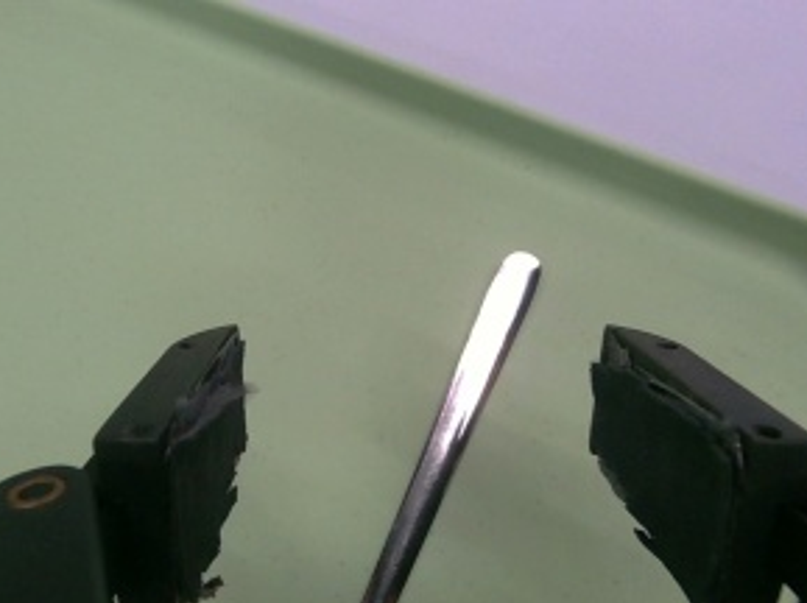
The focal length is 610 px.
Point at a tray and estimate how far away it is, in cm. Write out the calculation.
Position in the image: (96, 177)
Edges: (358, 54), (358, 598)
Size in pixels = 598 − 54 = 544 px
Real size ≈ 14.1 cm
Depth = focal length × real size ÷ size in pixels = 610 × 14.1 ÷ 544 = 15.8 cm
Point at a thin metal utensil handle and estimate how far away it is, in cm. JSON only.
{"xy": [515, 286], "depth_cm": 15.0}
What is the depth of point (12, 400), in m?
0.152
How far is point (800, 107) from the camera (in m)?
0.165
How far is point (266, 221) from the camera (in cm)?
16.3
